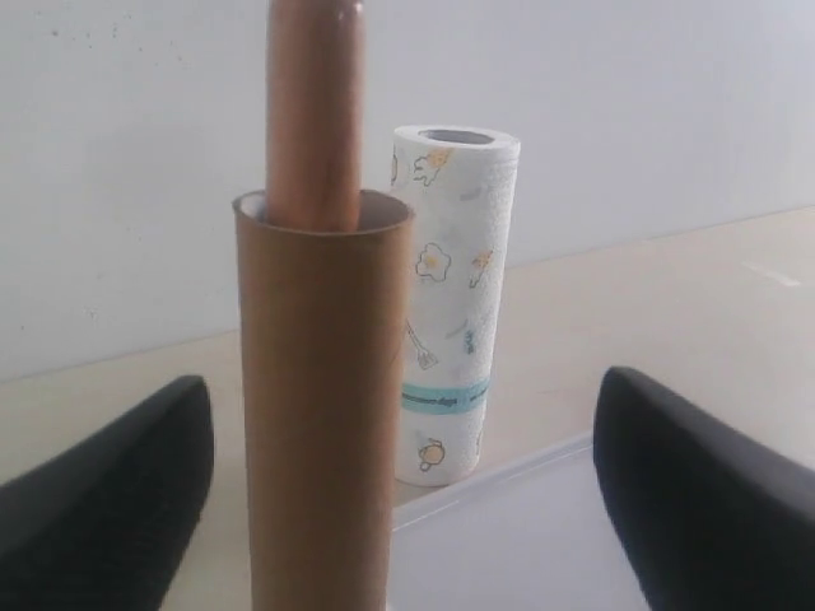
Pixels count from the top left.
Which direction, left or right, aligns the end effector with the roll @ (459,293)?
Right.

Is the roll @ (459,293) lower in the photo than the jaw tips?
No.

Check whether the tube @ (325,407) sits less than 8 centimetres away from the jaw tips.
Yes.

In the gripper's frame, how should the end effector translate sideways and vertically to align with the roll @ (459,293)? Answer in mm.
Right by 32 millimetres / down by 76 millimetres.

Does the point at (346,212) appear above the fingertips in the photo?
Yes.

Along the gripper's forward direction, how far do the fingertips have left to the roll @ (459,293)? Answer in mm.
265 millimetres.

